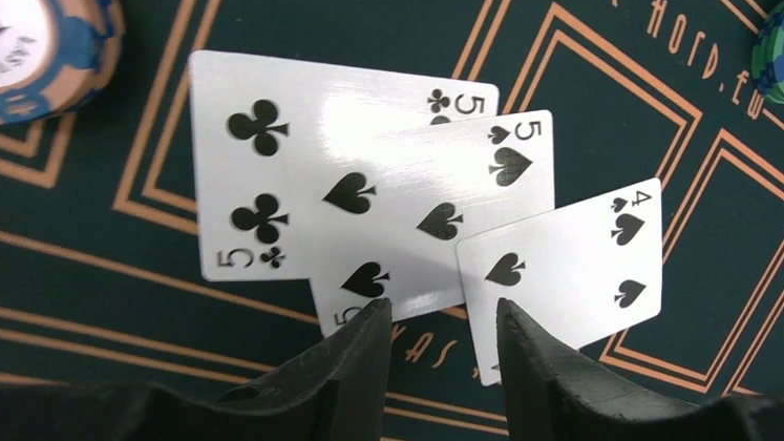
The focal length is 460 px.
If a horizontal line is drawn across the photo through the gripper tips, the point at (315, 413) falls below it.
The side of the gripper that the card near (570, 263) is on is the right.
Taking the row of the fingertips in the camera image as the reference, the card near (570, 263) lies above it.
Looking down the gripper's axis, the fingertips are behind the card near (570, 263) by 35 mm.
